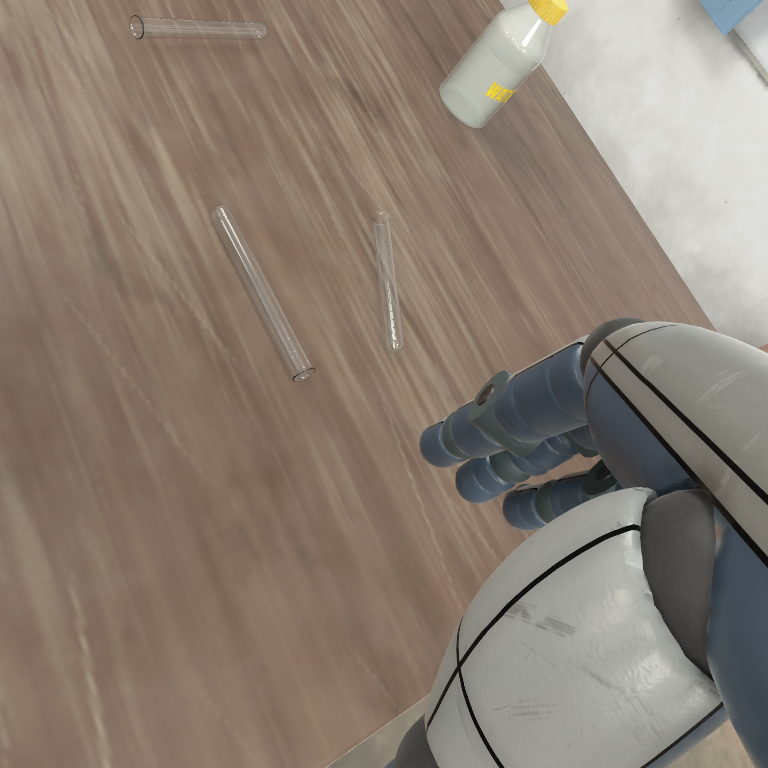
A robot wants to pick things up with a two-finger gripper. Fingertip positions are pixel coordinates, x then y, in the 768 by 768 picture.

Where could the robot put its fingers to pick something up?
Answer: [[224, 280], [273, 284]]

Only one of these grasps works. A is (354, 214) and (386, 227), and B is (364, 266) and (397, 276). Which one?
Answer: B

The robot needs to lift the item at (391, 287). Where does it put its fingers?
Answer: [[366, 276], [399, 288]]

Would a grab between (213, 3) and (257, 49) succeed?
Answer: No

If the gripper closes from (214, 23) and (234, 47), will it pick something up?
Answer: Yes

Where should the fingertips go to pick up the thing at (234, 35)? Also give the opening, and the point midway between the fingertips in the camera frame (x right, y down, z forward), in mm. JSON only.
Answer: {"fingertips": [[198, 16], [228, 54]], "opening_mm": 46, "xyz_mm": [-157, -319, 629]}

